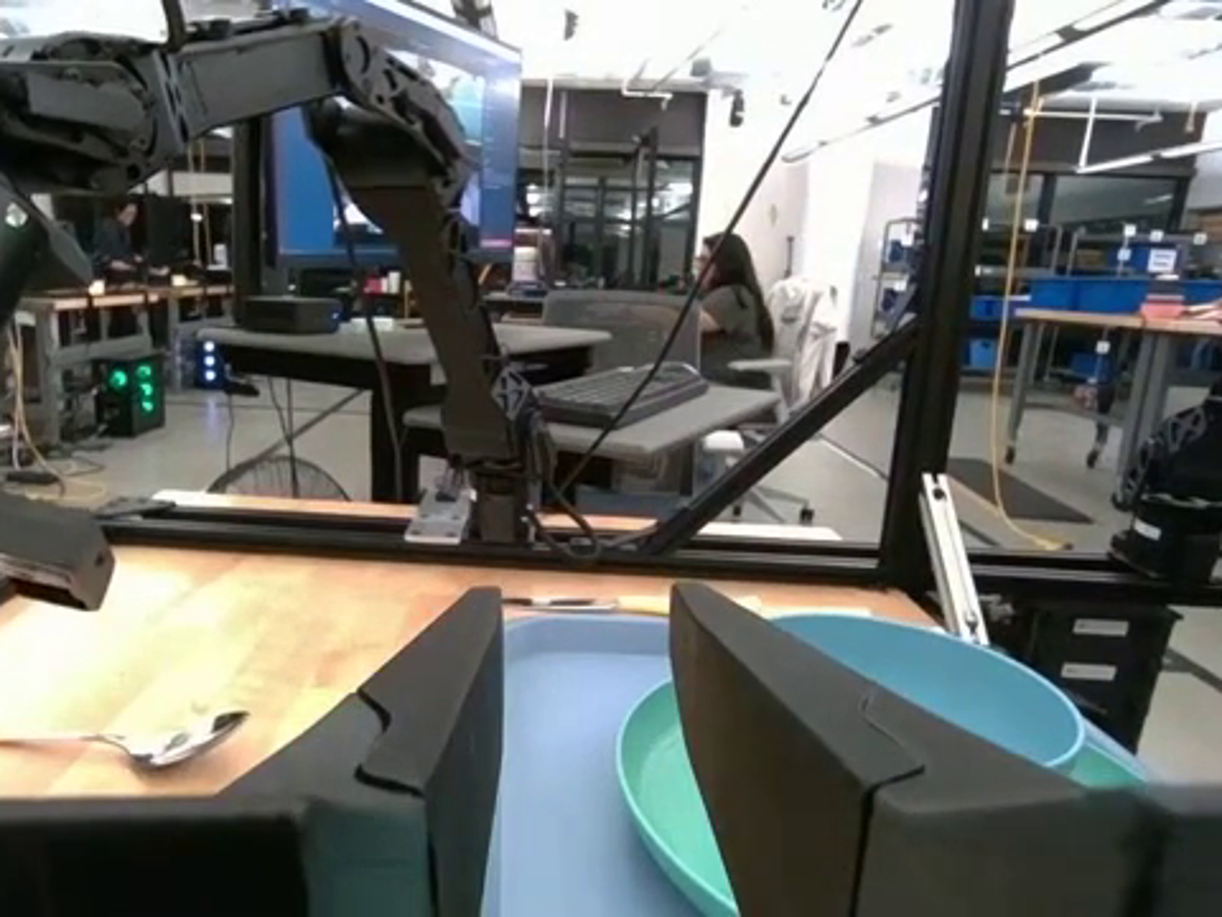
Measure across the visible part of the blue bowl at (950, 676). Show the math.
Actual span ≈ 13.2 cm
Opposite edges: (827, 614), (1082, 742)
Span in pixels = sqrt((1082 - 827)^2 + (742 - 614)^2) = 285 px
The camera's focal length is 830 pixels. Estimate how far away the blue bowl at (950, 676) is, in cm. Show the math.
Depth = focal length * actual span / span in pixels = 830 * 13.2 / 285 = 38.4 cm
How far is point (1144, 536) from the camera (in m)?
0.760
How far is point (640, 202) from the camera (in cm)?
532.9
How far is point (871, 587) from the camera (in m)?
0.748
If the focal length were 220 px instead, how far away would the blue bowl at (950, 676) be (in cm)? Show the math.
Depth = focal length * actual span / span in pixels = 220 * 13.2 / 285 = 10.2 cm
